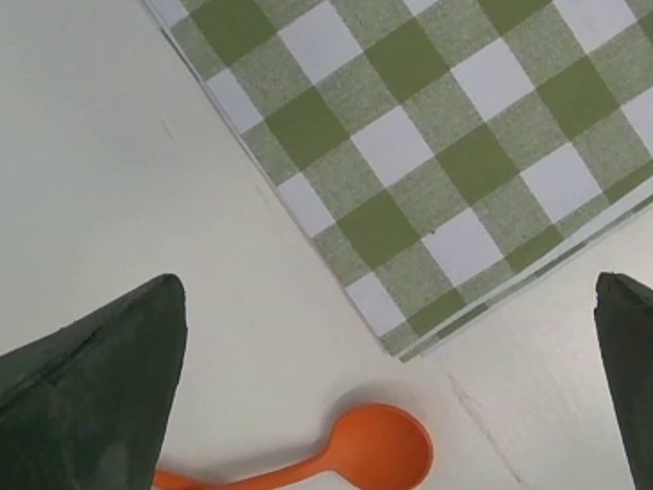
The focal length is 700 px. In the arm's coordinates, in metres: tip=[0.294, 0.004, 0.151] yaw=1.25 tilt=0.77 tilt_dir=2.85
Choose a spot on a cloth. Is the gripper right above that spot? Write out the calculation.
Cloth: pixel (478, 8)
Where the gripper would land: (404, 215)
Gap right in the picture ≈ 0.030 m
Gap up in the picture ≈ 0.083 m
Picture right, in the arm's axes = (cos(yaw), sin(yaw)) = (cos(1.25), sin(1.25)) = (0.315, 0.949)
Picture up, in the arm's axes = (-sin(yaw), cos(yaw)) = (-0.949, 0.315)
Move = gap right × picture right + gap up × picture up = 0.030 × (0.315, 0.949) + 0.083 × (-0.949, 0.315) = (-0.069, 0.055) m
Goal = tip + move = (0.294, 0.004) + (-0.069, 0.055) = (0.225, 0.059) m
Distance to move = √((-0.069)² + 0.055²) = 0.088 m
Lined up (within 0.02 m)? 0.088 ≥ 0.02, so no
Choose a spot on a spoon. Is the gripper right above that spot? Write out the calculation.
Spoon: pixel (380, 447)
Where the gripper would land: (404, 215)
Gap right in the picture ≈ -0.011 m
Gap up in the picture ≈ -0.098 m
Picture right, in the arm's axes = (cos(yaw), sin(yaw)) = (cos(1.25), sin(1.25)) = (0.315, 0.949)
Picture up, in the arm's axes = (-sin(yaw), cos(yaw)) = (-0.949, 0.315)
Move = gap right × picture right + gap up × picture up = -0.011 × (0.315, 0.949) + (-0.098) × (-0.949, 0.315) = (0.090, -0.041) m
Goal = tip + move = (0.294, 0.004) + (0.090, -0.041) = (0.384, -0.037) m
Distance to move = √(0.090² + (-0.041)²) = 0.099 m
Lined up (within 0.02 m)? 0.099 ≥ 0.02, so no
